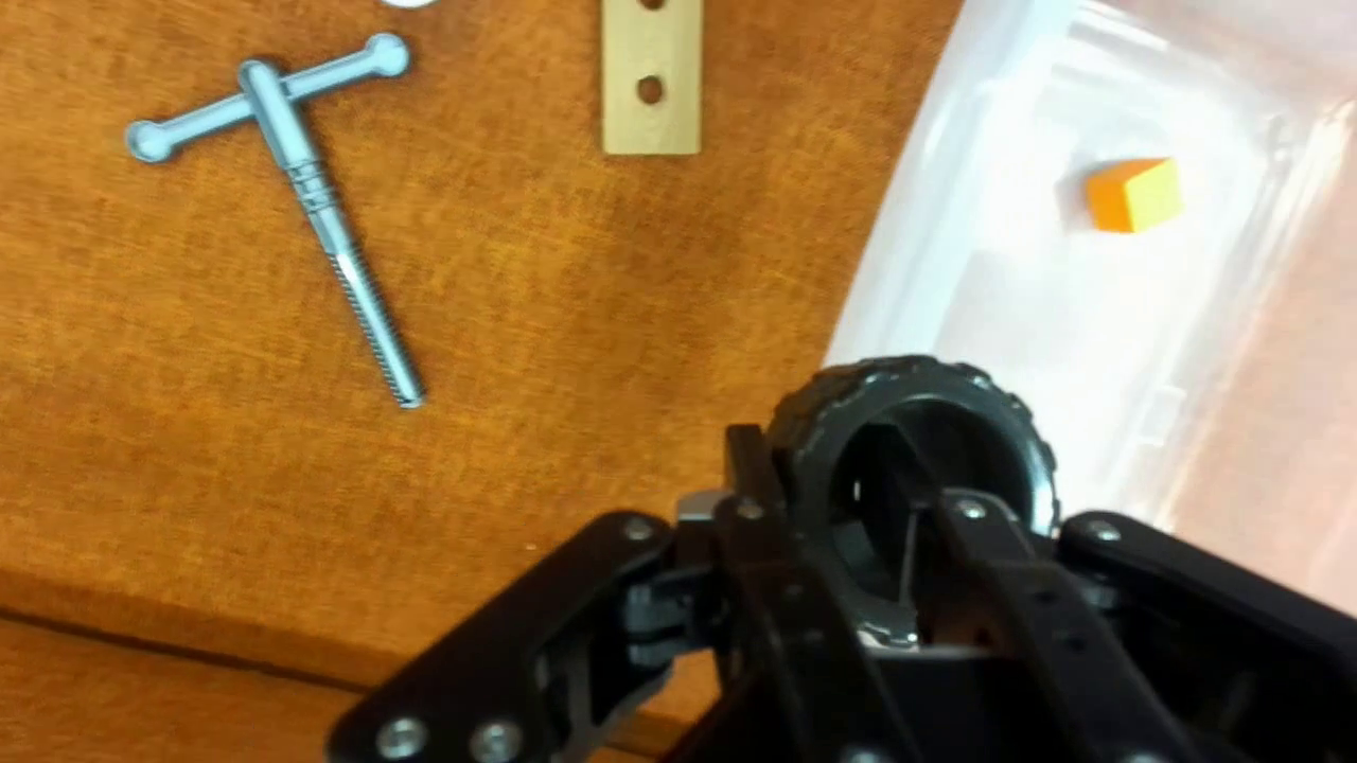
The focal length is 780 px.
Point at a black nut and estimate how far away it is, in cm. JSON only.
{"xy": [964, 443], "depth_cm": 16.8}
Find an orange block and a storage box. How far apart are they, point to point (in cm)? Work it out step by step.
Orange block: pixel (1132, 196), depth ≈ 32.8 cm
Storage box: pixel (959, 201), depth ≈ 35.2 cm
Gap across the image ≈ 6.5 cm
Depth gap = 35.2 - 32.8 = 2.4 cm
Total distance = sqrt(gap across the image^2 + depth gap^2) = sqrt(6.5^2 + 2.4^2) = 6.9 cm
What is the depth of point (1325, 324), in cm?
36.0
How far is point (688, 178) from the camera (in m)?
0.33
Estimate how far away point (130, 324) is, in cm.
31.4
